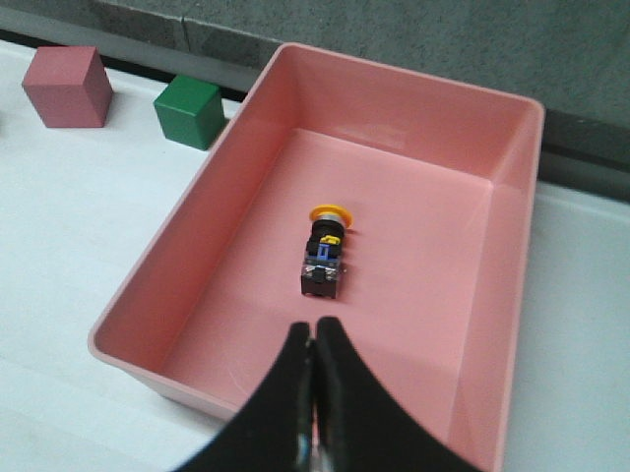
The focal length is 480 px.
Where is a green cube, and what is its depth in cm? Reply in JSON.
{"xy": [189, 107], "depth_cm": 47.6}
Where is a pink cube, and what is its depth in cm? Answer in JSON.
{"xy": [66, 86], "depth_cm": 47.8}
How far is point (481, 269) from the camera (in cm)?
41.6
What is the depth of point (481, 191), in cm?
48.1
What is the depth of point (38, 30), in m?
0.580
